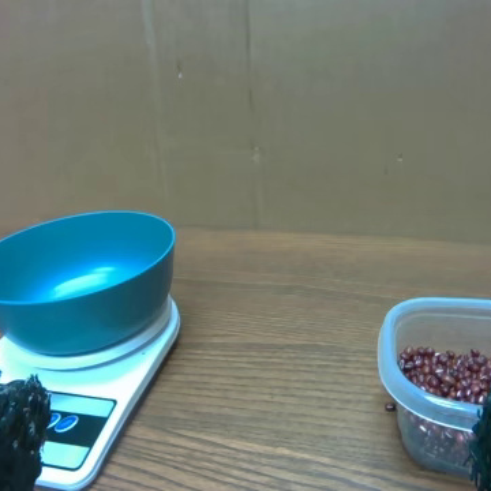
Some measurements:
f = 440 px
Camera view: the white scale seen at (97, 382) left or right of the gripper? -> The white scale is positioned to the gripper's left.
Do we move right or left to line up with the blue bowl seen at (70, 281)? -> The blue bowl lies to the gripper's left.
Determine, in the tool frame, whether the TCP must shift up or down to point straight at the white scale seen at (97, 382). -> Shift down.
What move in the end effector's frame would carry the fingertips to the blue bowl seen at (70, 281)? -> The gripper should go 19.8 cm left, 14.6 cm down and 31.0 cm forward.
